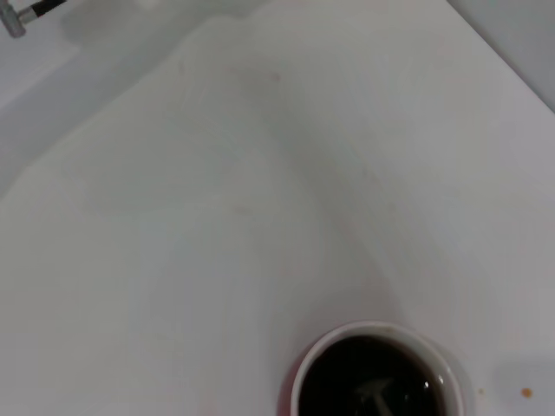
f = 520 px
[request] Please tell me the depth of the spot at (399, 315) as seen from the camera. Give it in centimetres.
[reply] ~34.4 centimeters.
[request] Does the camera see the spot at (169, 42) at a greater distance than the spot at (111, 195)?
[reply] Yes.
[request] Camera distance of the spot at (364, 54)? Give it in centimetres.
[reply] ~43.8 centimeters.
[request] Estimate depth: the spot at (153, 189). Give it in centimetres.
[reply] ~38.2 centimeters.
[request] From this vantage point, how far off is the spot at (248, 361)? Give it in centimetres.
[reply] ~33.0 centimeters.
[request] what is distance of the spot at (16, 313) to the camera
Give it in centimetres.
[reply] ~34.2 centimeters.
